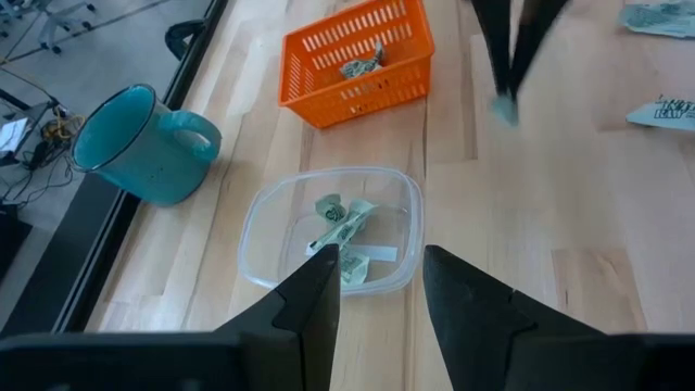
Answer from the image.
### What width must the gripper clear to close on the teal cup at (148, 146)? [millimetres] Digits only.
96

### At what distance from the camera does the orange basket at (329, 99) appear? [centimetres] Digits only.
33.2

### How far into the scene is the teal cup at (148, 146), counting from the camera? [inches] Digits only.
13.6

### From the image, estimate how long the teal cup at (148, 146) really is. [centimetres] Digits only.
13.7

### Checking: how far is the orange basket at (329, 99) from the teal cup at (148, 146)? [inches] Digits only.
7.3

